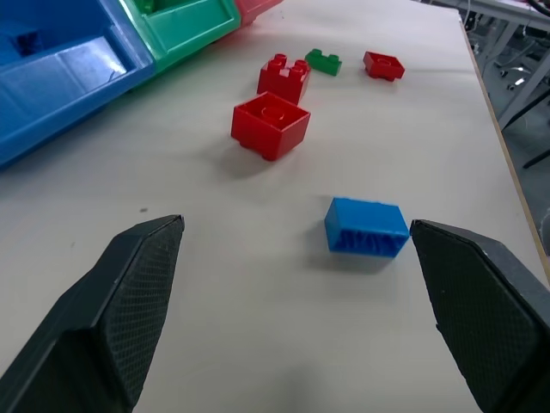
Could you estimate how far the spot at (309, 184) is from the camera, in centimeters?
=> 18.7 cm
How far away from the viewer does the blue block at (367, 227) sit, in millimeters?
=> 146 mm
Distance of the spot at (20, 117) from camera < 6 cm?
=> No
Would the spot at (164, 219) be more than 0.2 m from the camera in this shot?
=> No
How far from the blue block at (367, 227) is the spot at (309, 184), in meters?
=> 0.051 m
